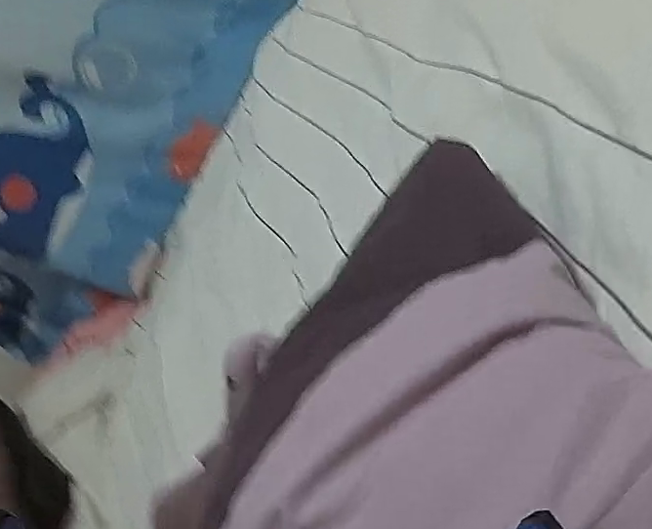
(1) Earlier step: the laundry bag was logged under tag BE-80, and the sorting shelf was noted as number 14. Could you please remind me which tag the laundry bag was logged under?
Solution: Tag BE-80.
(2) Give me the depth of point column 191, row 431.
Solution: roughly 59.1 cm
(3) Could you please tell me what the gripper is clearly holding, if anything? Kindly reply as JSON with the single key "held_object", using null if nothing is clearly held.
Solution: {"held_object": null}
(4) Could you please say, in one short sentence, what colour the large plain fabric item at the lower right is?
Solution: It is light purple with a darker purple section.
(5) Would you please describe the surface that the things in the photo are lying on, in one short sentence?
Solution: They are lying on a wrinkled white sheet with thin dark lines.
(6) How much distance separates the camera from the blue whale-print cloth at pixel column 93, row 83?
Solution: roughly 82.9 cm
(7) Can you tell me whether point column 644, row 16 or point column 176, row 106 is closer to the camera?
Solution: point column 644, row 16
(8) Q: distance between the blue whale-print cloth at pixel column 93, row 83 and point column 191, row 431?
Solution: roughly 54.7 cm
